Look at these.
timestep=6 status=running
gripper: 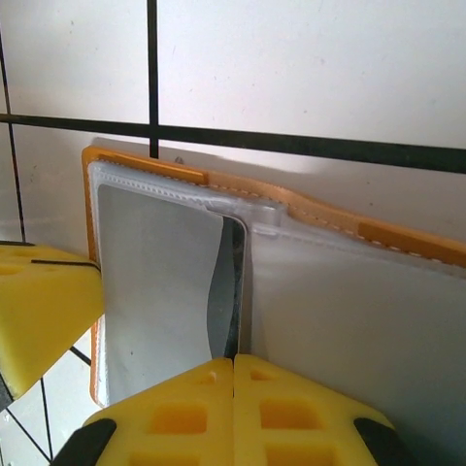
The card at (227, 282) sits 0.02 metres from the gripper's fingertips.
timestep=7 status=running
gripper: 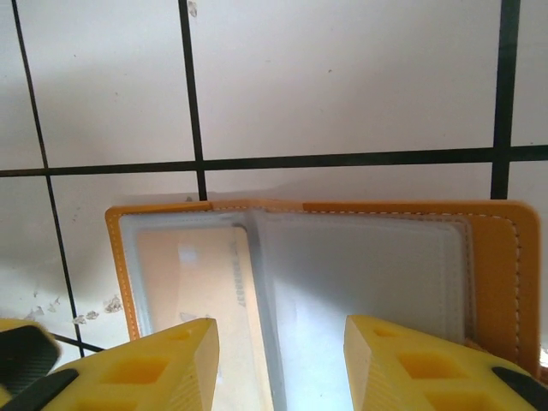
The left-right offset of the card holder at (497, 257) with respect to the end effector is 0.06 metres right.
